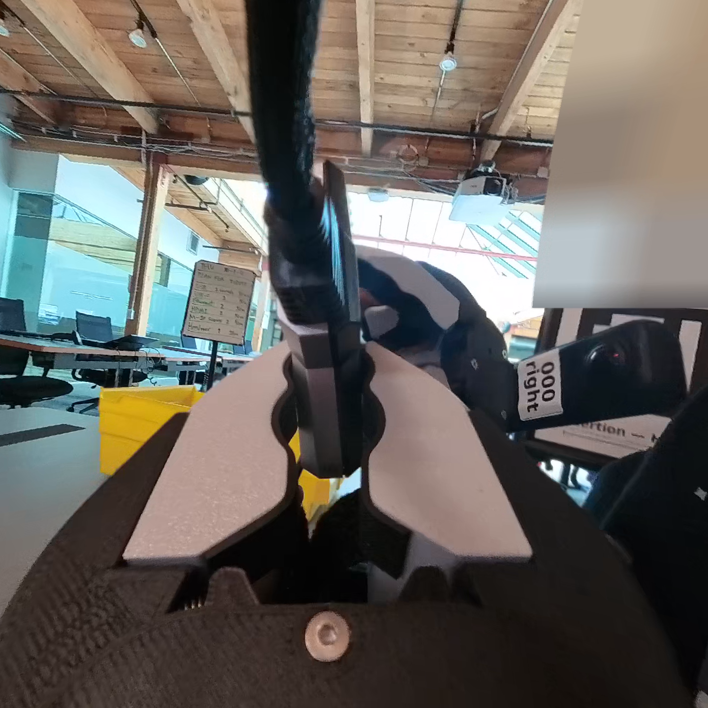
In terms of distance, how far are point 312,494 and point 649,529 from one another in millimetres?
277

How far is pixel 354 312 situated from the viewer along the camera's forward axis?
0.10 m

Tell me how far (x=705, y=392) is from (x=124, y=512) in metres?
0.37

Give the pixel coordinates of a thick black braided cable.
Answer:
(285,42)

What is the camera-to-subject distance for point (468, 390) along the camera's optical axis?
21.4cm

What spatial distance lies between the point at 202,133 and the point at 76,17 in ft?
4.75

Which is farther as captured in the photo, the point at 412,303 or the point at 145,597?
the point at 412,303

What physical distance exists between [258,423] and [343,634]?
4.9 centimetres

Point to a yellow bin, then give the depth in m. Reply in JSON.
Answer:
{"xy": [142, 416], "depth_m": 0.420}

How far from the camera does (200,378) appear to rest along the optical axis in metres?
4.47

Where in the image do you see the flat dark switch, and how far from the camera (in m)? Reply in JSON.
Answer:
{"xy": [319, 407], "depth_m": 0.101}

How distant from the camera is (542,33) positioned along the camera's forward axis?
9.198 feet

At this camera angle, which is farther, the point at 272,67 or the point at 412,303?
the point at 412,303

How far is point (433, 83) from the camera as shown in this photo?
3.56m

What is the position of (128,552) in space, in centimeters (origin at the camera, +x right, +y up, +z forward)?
(-3.8, -3.3, 5.9)

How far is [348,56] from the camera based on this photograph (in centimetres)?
337.5

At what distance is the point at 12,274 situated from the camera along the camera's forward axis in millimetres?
4672

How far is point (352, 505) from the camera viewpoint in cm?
11.2

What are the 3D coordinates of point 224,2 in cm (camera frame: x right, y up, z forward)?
(-100.3, 263.8, 299.5)
